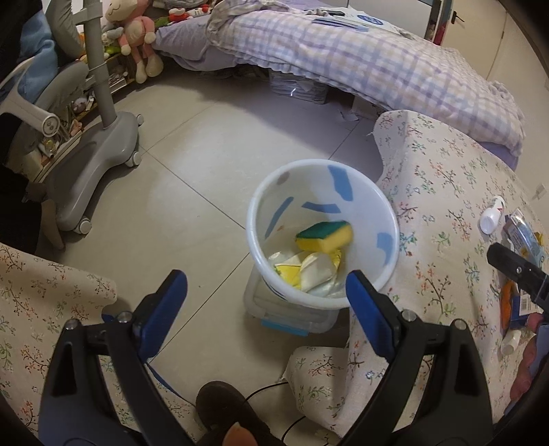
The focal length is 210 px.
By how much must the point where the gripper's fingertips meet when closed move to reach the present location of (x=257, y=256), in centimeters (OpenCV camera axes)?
(-0.8, 0.5, 7.3)

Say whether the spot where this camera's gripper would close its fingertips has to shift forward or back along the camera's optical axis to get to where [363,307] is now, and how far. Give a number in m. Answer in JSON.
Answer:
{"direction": "back", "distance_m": 0.044}

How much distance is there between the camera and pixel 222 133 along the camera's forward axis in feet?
2.447

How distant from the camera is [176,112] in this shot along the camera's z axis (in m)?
0.842

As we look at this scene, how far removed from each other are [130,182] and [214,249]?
0.428m

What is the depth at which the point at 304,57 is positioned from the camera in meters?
0.495

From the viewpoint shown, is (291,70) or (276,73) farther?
(276,73)

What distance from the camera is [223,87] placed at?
0.934 m

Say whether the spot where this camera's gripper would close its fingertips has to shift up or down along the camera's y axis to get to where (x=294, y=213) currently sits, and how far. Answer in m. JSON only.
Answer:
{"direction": "up", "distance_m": 0.039}

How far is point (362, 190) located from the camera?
10.58 inches

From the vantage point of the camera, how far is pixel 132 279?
48.1 cm

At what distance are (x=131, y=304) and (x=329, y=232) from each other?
0.525 m

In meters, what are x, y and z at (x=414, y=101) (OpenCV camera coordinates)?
(0.381, -0.294, 0.382)

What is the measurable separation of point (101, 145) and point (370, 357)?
0.953 meters

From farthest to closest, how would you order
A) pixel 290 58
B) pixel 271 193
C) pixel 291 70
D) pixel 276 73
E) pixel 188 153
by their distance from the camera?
pixel 276 73 → pixel 188 153 → pixel 291 70 → pixel 290 58 → pixel 271 193

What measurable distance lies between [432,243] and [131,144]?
0.886m

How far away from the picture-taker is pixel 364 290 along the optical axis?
0.290 ft

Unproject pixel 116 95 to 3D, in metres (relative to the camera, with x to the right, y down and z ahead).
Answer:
(-1.029, -0.831, 1.003)

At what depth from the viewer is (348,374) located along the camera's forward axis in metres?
0.165

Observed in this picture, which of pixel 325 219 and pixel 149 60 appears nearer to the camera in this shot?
pixel 325 219

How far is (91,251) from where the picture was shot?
512 mm

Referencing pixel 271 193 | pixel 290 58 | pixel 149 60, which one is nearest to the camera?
pixel 271 193

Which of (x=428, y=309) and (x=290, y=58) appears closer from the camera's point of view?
(x=428, y=309)

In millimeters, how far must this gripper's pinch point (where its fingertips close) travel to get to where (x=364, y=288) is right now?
63

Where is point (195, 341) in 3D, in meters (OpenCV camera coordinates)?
(-0.168, 0.298, 0.418)

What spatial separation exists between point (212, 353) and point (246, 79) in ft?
3.942

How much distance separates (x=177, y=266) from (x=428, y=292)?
532 mm
